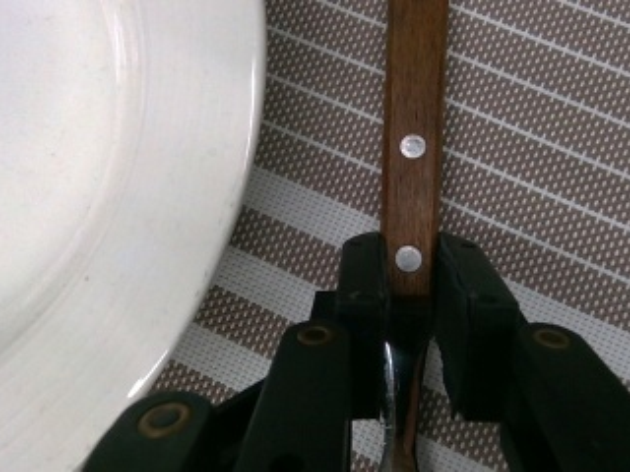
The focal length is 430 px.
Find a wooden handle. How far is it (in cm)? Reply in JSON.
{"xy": [416, 36], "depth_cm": 9.1}
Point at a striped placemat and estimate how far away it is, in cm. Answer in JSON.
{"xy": [613, 140], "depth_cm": 11.6}
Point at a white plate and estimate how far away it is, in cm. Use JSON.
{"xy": [107, 87], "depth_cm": 11.2}
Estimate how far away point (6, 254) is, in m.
0.11
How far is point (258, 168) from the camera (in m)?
0.12
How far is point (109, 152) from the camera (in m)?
0.11
